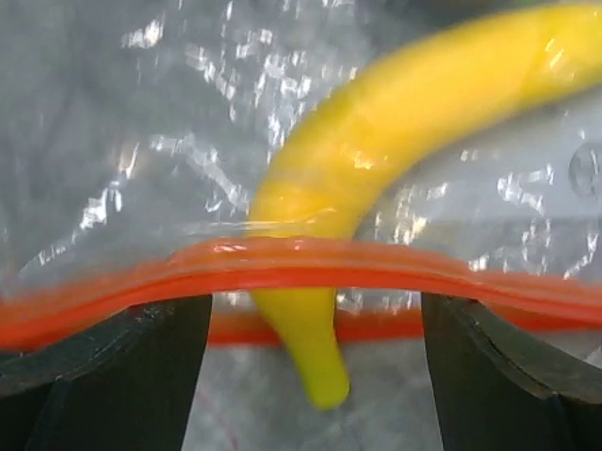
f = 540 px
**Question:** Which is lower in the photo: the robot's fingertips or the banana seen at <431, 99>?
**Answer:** The robot's fingertips

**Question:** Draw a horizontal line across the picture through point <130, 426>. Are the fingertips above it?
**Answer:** Yes

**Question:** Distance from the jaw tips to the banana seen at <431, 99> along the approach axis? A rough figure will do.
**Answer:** Approximately 5 cm

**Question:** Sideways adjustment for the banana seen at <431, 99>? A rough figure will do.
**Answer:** 3 cm to the right

